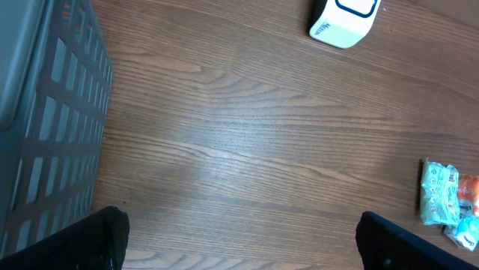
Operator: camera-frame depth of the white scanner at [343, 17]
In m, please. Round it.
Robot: Looks like 0.38m.
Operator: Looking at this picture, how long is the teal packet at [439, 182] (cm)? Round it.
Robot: around 11cm
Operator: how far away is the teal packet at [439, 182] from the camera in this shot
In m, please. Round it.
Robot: Close to 0.46m.
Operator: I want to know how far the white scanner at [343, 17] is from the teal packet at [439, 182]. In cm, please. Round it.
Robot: 36cm
